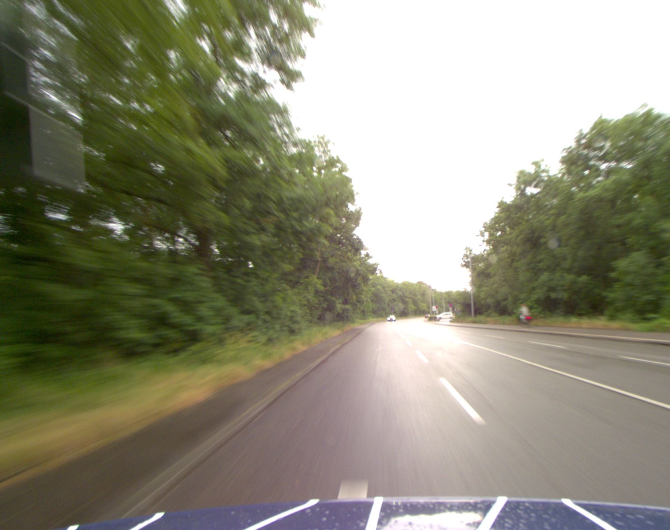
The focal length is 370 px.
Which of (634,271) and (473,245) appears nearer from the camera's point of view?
(634,271)

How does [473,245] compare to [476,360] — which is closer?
[476,360]

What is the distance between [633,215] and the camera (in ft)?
68.5

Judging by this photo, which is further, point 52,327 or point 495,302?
point 495,302

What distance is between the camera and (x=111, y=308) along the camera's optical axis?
8723 millimetres

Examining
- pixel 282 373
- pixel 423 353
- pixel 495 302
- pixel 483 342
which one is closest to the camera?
pixel 282 373

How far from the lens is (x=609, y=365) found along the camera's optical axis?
353 inches

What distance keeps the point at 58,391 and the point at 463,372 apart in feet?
27.7

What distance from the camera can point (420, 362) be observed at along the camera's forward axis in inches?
451

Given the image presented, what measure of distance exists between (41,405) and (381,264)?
30.5 metres

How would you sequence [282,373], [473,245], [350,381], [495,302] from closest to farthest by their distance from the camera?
[350,381]
[282,373]
[495,302]
[473,245]

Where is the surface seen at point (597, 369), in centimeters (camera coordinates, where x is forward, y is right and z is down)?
(841, 682, 264)

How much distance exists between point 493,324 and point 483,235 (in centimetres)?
1709

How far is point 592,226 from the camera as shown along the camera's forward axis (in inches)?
899

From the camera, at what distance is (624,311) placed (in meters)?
21.8

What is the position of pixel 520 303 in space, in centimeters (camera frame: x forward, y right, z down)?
(3357, 1824, 364)

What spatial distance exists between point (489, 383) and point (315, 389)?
12.7 feet

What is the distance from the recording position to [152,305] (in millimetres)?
9761

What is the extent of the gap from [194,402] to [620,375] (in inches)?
360

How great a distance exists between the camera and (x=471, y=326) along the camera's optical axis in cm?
3661

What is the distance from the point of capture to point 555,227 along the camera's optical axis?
25.3m

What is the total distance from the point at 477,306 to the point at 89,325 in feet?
159

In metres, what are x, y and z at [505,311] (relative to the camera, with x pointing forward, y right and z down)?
(38.82, 19.41, 5.19)
